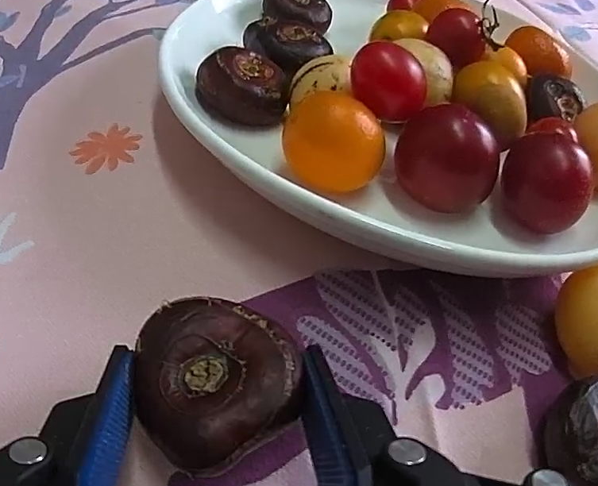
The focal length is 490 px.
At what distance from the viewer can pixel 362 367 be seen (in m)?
0.149

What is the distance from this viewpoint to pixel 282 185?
14.4 centimetres

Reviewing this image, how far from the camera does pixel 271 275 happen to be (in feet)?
0.551

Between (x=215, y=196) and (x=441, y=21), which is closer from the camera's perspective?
(x=215, y=196)

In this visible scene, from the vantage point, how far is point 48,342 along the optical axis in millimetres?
140

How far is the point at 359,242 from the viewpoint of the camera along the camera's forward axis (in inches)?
5.94

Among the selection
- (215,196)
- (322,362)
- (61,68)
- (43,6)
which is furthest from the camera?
(43,6)

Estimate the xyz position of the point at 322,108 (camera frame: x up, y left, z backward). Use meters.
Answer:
(0.046, -0.009, -0.165)

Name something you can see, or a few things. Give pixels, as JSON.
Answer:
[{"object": "dark brown water chestnut", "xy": [219, 382]}, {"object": "white oval plate", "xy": [390, 225]}]

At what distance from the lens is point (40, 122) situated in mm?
217

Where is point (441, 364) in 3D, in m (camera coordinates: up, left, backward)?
(-0.039, -0.047, -0.151)

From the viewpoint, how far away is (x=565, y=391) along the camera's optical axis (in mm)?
133

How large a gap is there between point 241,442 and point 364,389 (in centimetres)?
5.4

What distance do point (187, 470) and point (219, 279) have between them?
0.244ft

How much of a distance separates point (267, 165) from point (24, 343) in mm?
112

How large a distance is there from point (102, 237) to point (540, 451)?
0.171 meters

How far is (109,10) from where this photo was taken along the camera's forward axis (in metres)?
0.310

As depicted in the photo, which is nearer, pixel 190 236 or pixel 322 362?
pixel 322 362
